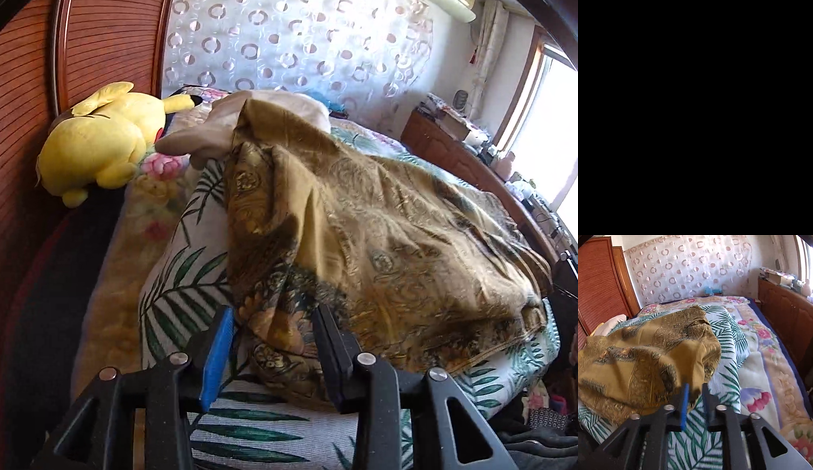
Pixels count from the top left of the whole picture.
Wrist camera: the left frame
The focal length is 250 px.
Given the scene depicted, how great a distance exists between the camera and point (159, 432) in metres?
0.041

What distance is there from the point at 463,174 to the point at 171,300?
199.1cm

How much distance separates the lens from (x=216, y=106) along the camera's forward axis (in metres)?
0.308

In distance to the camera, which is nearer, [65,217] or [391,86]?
[65,217]

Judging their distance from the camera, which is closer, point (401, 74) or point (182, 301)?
point (182, 301)

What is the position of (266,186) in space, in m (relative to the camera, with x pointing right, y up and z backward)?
(-0.015, 0.032, -0.162)

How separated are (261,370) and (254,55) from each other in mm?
2111

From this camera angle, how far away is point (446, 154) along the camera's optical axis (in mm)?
1627

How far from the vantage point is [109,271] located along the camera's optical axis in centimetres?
34.7

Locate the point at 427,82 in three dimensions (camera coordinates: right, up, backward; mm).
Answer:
(1348, 1489, -1754)

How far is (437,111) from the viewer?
67.68 inches

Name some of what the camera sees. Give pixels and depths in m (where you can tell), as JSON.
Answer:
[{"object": "palm-leaf cloth", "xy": [183, 279], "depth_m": 0.139}, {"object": "golden patterned garment", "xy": [379, 232]}, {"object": "yellow plush toy", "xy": [99, 136], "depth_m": 0.338}]

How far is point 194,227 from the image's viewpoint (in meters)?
0.168

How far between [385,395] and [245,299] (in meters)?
0.090

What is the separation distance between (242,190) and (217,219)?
3.5cm

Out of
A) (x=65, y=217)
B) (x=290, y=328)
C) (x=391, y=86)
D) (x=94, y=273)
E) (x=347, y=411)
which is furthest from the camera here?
(x=391, y=86)

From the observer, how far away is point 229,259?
150 millimetres

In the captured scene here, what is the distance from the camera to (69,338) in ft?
0.796
